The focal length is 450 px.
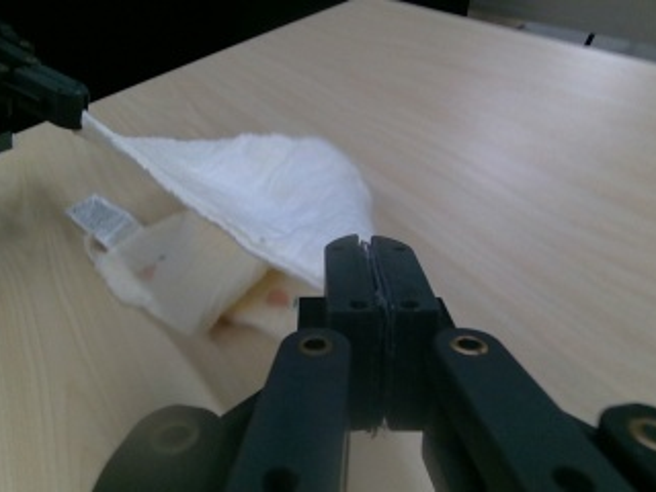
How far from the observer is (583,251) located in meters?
0.263

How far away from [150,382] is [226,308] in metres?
0.057

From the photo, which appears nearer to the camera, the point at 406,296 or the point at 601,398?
the point at 406,296

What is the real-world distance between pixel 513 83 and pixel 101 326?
1.309 feet

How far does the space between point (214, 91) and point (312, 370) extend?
0.500 meters

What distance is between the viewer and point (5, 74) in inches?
9.96

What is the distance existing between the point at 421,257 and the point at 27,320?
260mm

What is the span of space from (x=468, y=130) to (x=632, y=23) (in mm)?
1329

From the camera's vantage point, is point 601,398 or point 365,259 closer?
point 365,259

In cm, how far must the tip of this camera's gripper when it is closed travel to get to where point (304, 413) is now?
6.0

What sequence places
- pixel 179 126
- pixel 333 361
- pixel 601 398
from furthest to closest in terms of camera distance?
pixel 179 126
pixel 601 398
pixel 333 361

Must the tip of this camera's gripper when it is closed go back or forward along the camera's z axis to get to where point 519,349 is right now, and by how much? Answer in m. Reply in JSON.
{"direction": "forward", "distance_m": 0.113}

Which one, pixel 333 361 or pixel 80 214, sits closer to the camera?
pixel 333 361

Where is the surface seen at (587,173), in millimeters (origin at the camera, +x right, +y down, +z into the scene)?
(181, -51, 311)

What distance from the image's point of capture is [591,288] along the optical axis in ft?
0.802

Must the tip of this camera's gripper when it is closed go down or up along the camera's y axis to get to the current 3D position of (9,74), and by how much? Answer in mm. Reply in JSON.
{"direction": "up", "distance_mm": 106}

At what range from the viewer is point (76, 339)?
0.272 meters

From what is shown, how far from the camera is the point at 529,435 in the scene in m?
0.051

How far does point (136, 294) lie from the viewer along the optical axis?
0.290m

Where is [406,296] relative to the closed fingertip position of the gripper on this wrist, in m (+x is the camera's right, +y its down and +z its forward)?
(0.007, 0.003, -0.029)

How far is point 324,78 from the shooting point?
0.481m

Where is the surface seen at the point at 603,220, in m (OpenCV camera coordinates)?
(0.172, -0.016, 0.278)

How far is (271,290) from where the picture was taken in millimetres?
274

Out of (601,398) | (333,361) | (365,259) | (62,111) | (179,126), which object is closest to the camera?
(333,361)

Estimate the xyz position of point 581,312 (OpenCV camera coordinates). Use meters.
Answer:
(0.133, 0.035, 0.234)

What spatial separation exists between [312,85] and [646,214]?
330 millimetres

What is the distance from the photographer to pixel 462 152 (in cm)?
35.0
